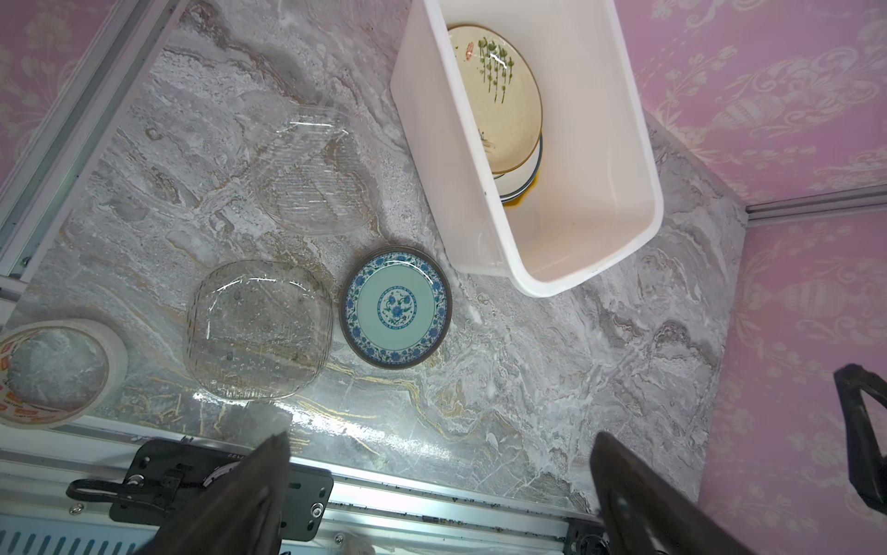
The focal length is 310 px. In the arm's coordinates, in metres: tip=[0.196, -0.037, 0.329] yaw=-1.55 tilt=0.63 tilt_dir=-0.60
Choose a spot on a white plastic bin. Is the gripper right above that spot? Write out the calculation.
White plastic bin: pixel (589, 212)
Where the gripper would land: (335, 323)
Offset right in the picture ≈ 0.326 m
Offset up in the picture ≈ 0.138 m
Picture right, in the arm's axes = (cos(yaw), sin(yaw)) = (cos(-1.55), sin(-1.55)) = (0.021, -1.000)
Picture up, in the arm's axes = (-sin(yaw), cos(yaw)) = (1.000, 0.021)
Move = offset right * picture right + offset up * picture up = 0.326 * (0.021, -1.000) + 0.138 * (1.000, 0.021) = (0.145, -0.323) m
Target = tip + move = (0.196, -0.037) + (0.145, -0.323) = (0.341, -0.360) m
Length of the move = sqrt(0.145^2 + (-0.323)^2) = 0.354 m
Lined up (within 0.02 m)? 0.354 >= 0.02, so no
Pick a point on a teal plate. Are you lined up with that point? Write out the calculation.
Teal plate: pixel (395, 307)
Where the gripper would land: (335, 323)
Offset right in the picture ≈ 0.077 m
Offset up in the picture ≈ 0.017 m
Picture right, in the arm's axes = (cos(yaw), sin(yaw)) = (cos(-1.55), sin(-1.55)) = (0.021, -1.000)
Picture up, in the arm's axes = (-sin(yaw), cos(yaw)) = (1.000, 0.021)
Move = offset right * picture right + offset up * picture up = 0.077 * (0.021, -1.000) + 0.017 * (1.000, 0.021) = (0.019, -0.077) m
Target = tip + move = (0.196, -0.037) + (0.019, -0.077) = (0.215, -0.114) m
Length of the move = sqrt(0.019^2 + (-0.077)^2) = 0.079 m
Lined up (within 0.02 m)? 0.079 >= 0.02, so no
